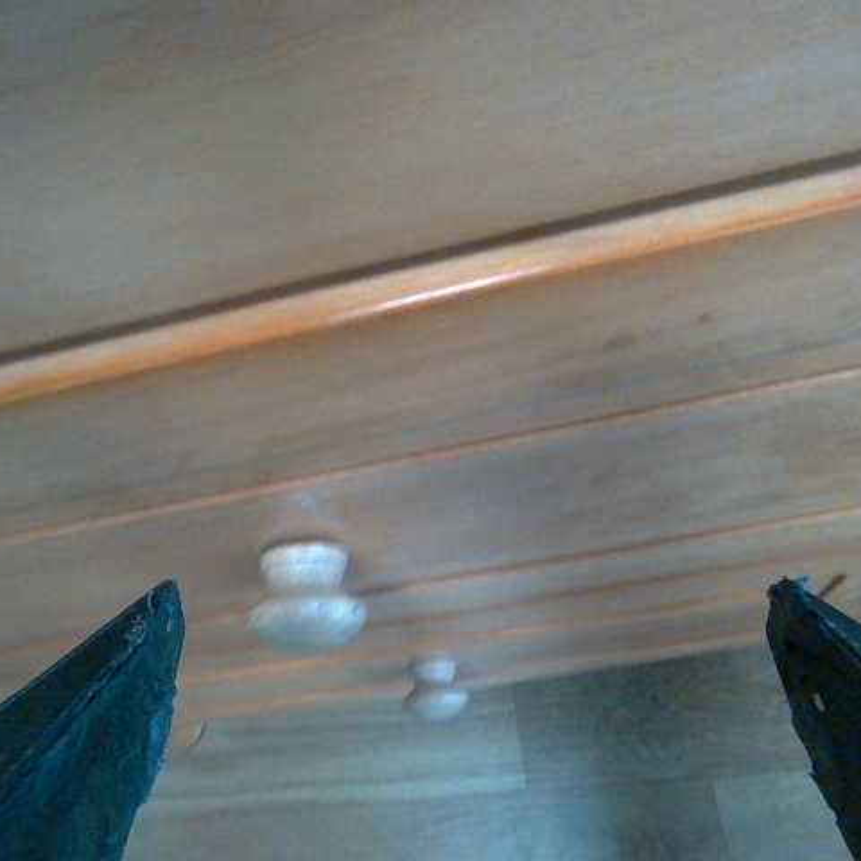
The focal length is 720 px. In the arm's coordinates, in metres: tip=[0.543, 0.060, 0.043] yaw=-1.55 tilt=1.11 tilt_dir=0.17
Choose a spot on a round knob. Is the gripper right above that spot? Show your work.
Round knob: at (307, 614)
Spot straight below the gripper: (590, 820)
Error right in the picture ≈ -0.037 m
Error up in the picture ≈ 0.011 m
Picture right, in the arm's axes = (cos(yaw), sin(yaw)) = (cos(-1.55), sin(-1.55)) = (0.021, -1.000)
Picture up, in the arm's axes = (-sin(yaw), cos(yaw)) = (1.000, 0.021)
Move = error right · picture right + error up · picture up = -0.037 · (0.021, -1.000) + 0.011 · (1.000, 0.021) = (0.010, 0.037) m
New position = tip + move = (0.543, 0.060) + (0.010, 0.037) = (0.553, 0.097) m
Distance to move = √(0.010² + 0.037²) = 0.038 m
Lined up (within 0.02 m)? 0.038 ≥ 0.02, so no
